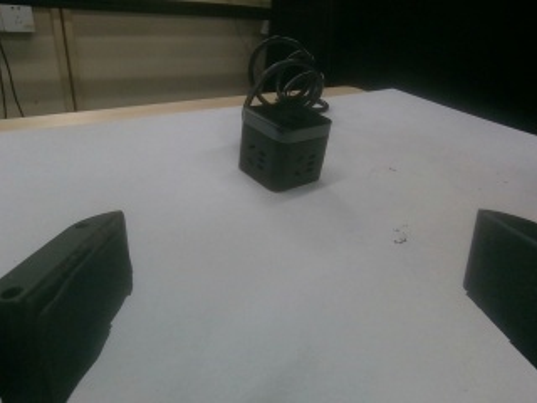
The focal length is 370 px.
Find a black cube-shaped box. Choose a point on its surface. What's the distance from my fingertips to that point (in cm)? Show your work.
Where the fingertips would meet: pixel (292, 225), depth: about 11.4 cm
Black cube-shaped box: pixel (284, 130), depth: about 28.3 cm
Forward = object depth - fingertip depth = 28.3 - 11.4 = 16.9 cm
Right of the fingertips: about 0.8 cm
Down from the fingertips: about -6.3 cm
Distance = sqrt(forward^2 + right^2 + down^2) = sqrt(16.9^2 + 0.8^2 + (-6.3)^2) = 18.1 cm
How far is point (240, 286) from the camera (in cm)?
21.4
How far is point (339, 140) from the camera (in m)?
0.44
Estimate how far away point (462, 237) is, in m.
0.28
